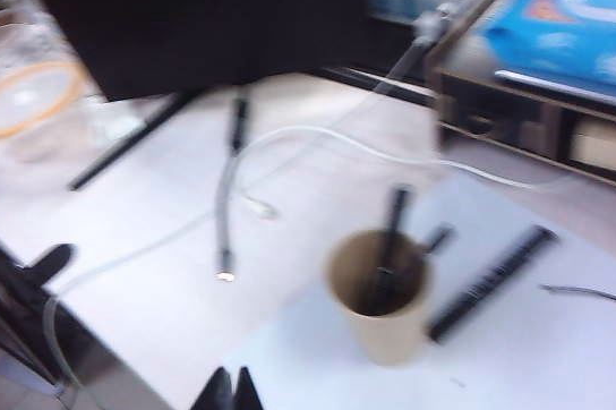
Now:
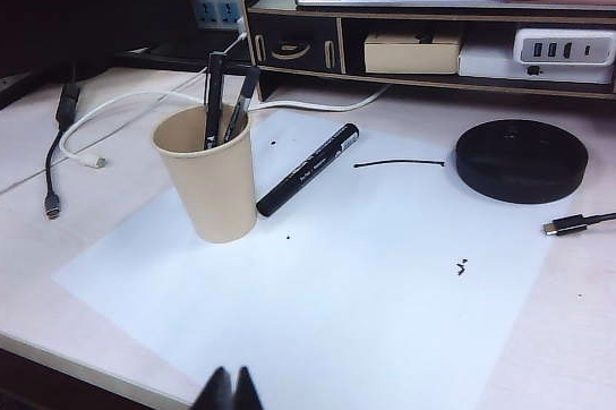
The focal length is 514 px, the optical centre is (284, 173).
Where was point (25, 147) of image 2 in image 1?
[199, 174]
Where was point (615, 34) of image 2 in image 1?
out of view
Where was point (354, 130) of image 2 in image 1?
[547, 238]
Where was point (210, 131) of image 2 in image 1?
[382, 261]
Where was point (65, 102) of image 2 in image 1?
[233, 121]
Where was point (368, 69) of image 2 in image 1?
[572, 158]
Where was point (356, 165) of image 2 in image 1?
[544, 287]
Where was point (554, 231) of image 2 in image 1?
out of view
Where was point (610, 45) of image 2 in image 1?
out of view
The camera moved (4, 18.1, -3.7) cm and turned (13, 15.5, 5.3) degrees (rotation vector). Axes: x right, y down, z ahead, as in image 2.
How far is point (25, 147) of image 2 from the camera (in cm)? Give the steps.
Match in image 1: (199, 174)
Lens distortion: small
Corrected for the turn = (199, 174) rotated by (-13, -15.5, -5.3) degrees = (46, 315)
Shift in y = 315 - 147 = 168 px
Pixels from centre = 315 - 173 = 142 px
Depth = (focal length * move down - pixels from centre * move ahead) / shift = (514 * 18.1 - 142 * (-3.7)) / 168 = (9303.4 - (-525.4)) / 168 = 9828.8 / 168 = 58.5 cm
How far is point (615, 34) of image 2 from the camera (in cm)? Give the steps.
Match in image 1: out of view, so can't triangulate
Depth by eye ~ 40.8 cm
